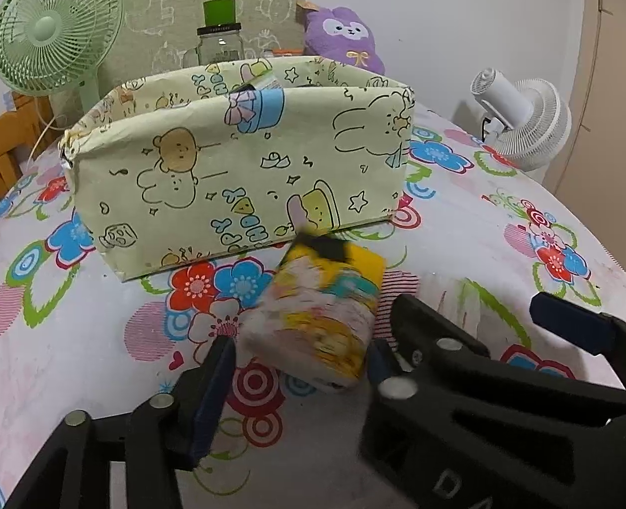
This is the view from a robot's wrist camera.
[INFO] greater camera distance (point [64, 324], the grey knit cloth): Not in this picture
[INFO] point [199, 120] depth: 11.7 centimetres
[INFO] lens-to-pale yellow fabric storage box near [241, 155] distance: 14.0 centimetres
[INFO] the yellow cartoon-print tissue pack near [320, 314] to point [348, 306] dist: 1.3 centimetres
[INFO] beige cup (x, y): Beige cup not found
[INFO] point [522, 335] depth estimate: 14.6 centimetres
